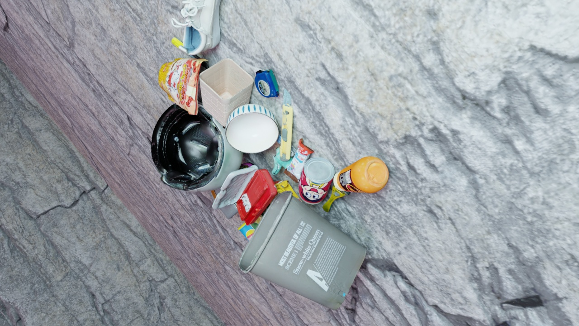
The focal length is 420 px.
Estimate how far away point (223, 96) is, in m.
0.88
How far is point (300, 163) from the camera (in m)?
0.89
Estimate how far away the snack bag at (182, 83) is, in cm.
100.2
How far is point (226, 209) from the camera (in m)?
1.18
